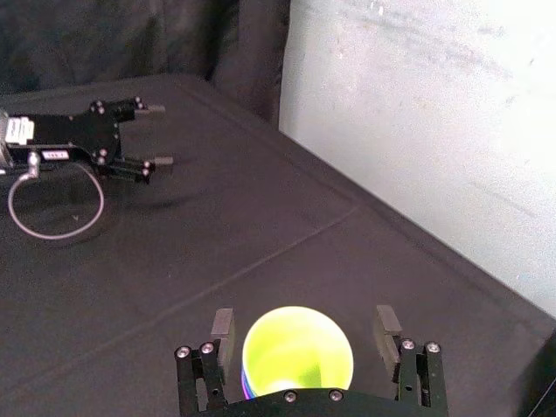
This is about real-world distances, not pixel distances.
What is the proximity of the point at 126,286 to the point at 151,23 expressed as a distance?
0.614 metres

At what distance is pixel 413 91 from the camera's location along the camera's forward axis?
68.7 cm

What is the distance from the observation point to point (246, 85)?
0.878m

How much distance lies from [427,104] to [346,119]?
0.743ft

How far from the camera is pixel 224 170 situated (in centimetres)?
51.9

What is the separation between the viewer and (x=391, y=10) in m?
0.670

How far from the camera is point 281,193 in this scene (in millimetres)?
489

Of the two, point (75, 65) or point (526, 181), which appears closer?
point (526, 181)

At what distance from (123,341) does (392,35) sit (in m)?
0.703

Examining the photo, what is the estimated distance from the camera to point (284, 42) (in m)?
0.833

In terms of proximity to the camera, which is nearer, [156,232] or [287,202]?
[156,232]

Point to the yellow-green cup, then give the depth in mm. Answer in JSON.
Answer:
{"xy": [296, 352], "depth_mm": 246}

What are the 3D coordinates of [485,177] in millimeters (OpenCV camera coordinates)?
(379, -58, 621)

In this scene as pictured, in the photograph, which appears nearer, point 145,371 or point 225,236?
point 145,371

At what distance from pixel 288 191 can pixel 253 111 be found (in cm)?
47.4

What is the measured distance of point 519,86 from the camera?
533 mm

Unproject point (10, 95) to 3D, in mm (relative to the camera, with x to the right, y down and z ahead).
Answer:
(-498, -210, 644)

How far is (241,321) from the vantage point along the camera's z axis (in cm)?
32.7
